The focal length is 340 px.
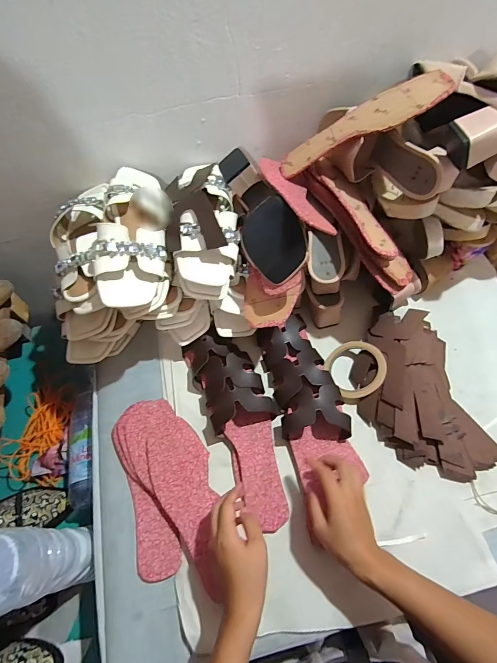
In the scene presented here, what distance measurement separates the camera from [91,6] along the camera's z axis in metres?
0.409

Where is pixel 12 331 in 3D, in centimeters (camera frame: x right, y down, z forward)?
(-39.4, 0.0, 56.7)

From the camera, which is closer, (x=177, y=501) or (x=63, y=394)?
(x=177, y=501)

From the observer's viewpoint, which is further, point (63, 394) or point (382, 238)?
point (63, 394)

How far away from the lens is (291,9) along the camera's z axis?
45.9 cm

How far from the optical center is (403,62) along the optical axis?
1.761ft

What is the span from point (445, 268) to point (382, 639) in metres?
0.600

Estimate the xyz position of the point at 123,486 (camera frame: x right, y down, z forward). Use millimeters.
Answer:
(-190, 234, 514)

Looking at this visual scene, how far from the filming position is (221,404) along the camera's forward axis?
1.702ft

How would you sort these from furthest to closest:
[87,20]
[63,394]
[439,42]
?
[63,394]
[439,42]
[87,20]

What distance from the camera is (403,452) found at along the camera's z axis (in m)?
0.510

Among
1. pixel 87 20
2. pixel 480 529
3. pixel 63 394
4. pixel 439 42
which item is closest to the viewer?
pixel 87 20

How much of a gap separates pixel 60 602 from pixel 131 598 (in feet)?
0.748

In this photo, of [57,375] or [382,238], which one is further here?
[57,375]

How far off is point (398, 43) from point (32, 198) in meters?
0.662

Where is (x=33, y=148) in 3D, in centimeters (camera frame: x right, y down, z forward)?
(-34.2, -29.1, 54.1)

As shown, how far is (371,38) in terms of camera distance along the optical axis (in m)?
0.506

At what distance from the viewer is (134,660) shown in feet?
1.380

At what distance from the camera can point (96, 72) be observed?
461 millimetres

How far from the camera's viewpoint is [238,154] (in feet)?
1.782

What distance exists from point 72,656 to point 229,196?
0.770m

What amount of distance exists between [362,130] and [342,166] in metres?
0.079

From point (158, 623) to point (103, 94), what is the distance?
2.352 feet
